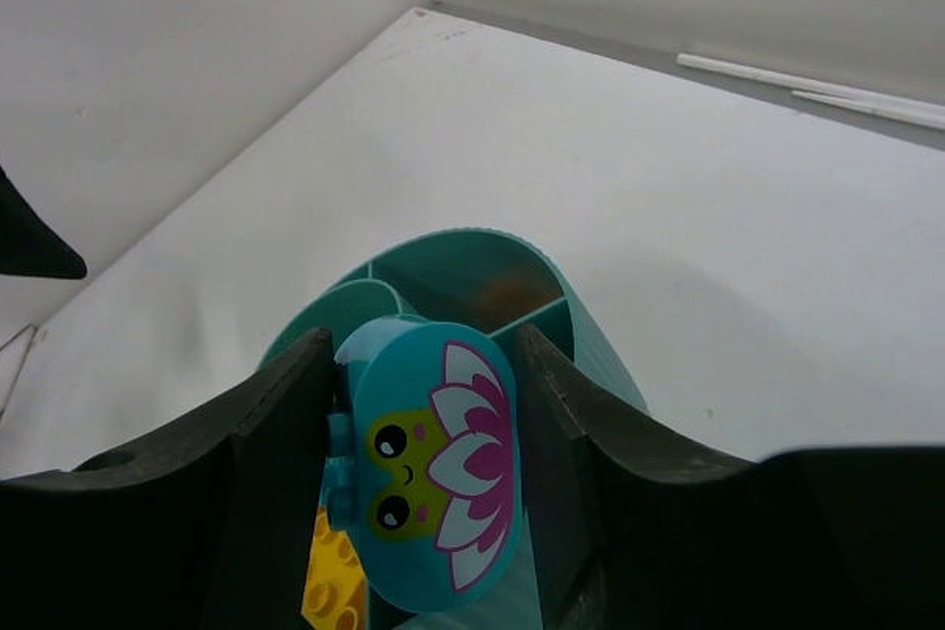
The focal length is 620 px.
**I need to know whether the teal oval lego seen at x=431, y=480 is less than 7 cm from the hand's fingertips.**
Yes

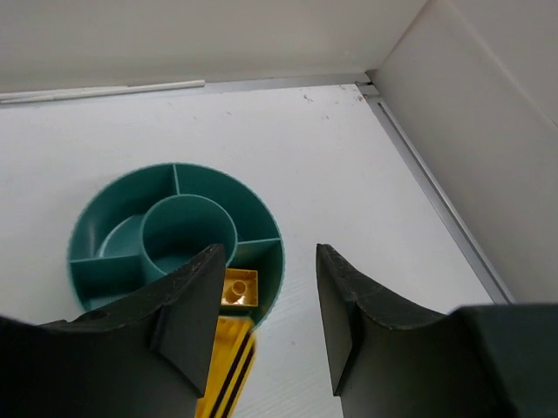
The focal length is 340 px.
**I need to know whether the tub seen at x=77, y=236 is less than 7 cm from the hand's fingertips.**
No

